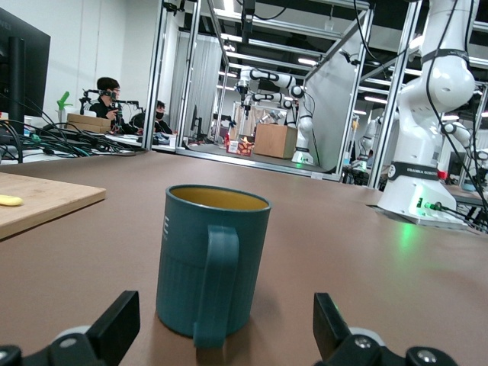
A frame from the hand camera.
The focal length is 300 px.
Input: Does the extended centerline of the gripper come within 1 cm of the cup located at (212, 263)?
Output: nope
